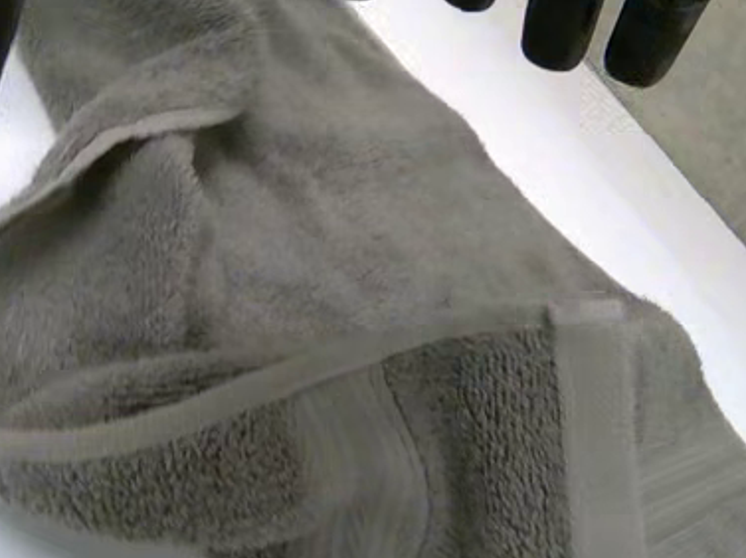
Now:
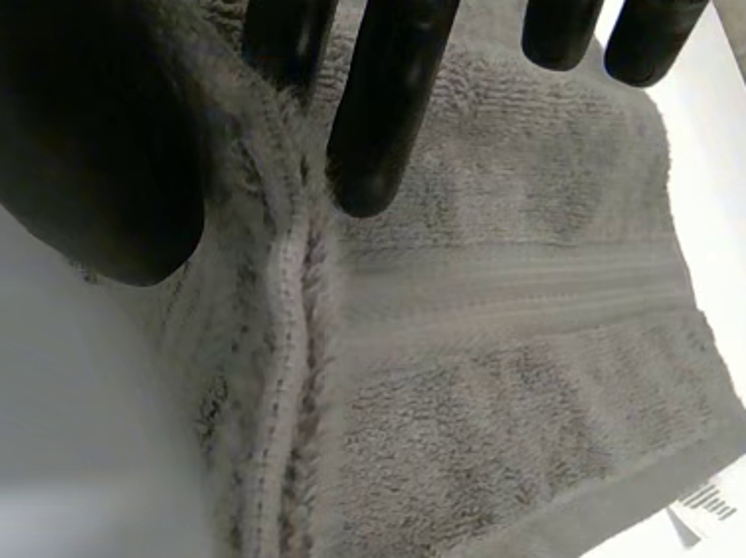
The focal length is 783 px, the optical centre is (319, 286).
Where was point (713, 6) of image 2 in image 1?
[696, 191]
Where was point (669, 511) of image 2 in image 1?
out of view
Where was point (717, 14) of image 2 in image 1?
[702, 197]
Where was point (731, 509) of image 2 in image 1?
out of view
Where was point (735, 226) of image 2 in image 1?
out of view
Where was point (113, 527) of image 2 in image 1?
out of view
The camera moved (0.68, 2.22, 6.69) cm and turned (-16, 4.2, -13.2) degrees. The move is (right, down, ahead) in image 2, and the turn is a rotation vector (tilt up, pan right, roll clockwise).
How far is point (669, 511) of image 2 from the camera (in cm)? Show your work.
In image 1: out of view, so can't triangulate
Depth by eye ≈ 29.7 cm
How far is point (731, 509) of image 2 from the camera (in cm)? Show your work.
In image 1: out of view, so can't triangulate
Depth by eye ≈ 30.4 cm
